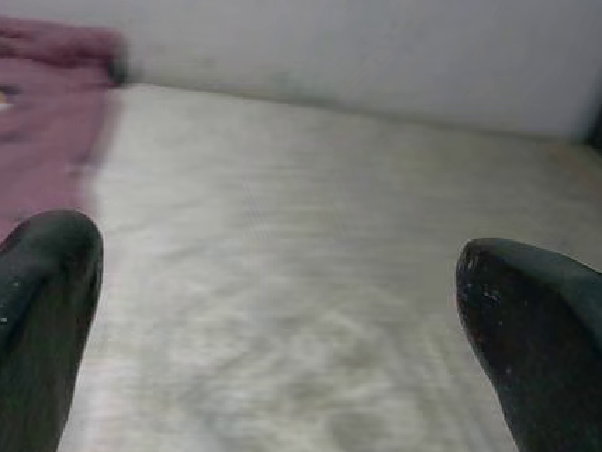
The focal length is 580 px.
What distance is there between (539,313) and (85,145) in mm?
917

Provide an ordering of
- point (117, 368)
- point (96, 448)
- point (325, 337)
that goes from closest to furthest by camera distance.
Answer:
point (96, 448)
point (117, 368)
point (325, 337)

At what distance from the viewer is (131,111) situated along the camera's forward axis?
112.7 centimetres

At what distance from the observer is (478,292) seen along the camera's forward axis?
0.326ft

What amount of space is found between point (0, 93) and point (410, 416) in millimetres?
870

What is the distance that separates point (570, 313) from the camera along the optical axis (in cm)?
7.6

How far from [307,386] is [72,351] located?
1.798 ft

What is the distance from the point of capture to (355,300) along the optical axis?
761mm

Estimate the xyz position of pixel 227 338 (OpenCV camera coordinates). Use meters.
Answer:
(-0.085, 0.127, 0.646)

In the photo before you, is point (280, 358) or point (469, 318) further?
point (280, 358)

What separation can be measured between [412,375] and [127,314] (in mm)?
331

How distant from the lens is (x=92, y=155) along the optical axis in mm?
893

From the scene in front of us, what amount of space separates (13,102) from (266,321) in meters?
0.643

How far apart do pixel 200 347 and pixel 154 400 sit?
0.090 m

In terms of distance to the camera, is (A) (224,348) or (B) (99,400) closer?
(B) (99,400)

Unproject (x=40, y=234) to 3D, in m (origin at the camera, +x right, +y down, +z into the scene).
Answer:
(-0.039, 0.001, 0.083)

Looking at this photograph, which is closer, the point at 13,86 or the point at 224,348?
the point at 224,348

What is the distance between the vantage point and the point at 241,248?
2.635ft

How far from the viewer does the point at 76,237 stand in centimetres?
8.8

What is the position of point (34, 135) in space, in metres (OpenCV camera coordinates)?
(-0.434, -0.146, 0.891)

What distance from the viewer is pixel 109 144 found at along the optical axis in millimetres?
983

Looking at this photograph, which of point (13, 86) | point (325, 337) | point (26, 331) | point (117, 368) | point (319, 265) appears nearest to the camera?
point (26, 331)

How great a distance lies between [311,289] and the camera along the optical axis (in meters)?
0.760
